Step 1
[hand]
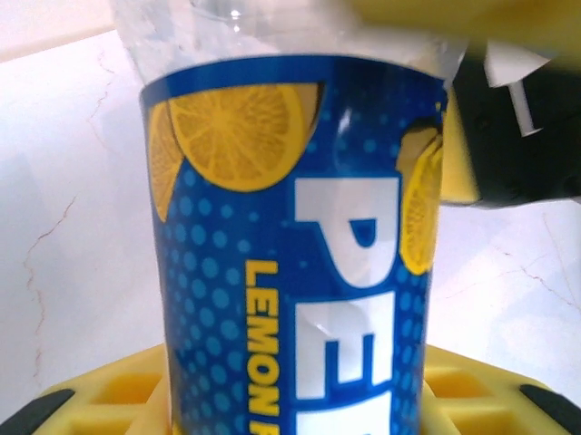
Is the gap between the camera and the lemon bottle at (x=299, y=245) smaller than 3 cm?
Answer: No.
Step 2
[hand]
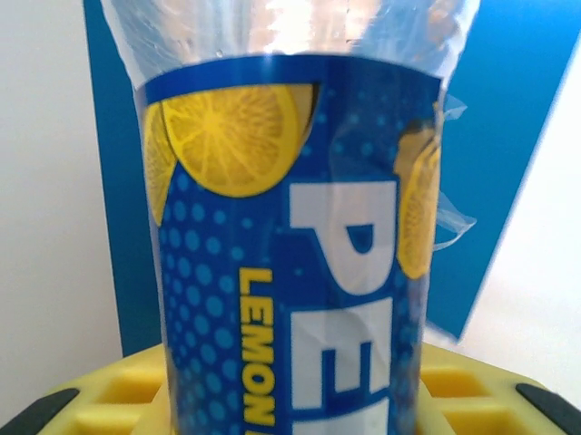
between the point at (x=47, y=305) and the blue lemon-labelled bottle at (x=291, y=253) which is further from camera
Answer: The point at (x=47, y=305).
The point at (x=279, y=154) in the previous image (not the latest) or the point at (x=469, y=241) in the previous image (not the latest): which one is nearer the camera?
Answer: The point at (x=279, y=154) in the previous image (not the latest).
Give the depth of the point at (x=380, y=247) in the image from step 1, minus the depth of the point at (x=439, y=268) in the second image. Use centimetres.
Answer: -27.6 cm.
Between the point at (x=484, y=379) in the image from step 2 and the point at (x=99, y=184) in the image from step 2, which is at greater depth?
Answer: The point at (x=99, y=184) in the image from step 2.
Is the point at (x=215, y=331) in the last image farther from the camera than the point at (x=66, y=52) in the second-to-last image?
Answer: No.
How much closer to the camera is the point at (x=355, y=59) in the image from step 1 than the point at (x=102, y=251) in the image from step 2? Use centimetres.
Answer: 23.3 cm.
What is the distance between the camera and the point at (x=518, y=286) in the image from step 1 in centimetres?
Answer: 35.6 cm.
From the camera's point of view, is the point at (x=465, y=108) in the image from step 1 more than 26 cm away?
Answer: No.
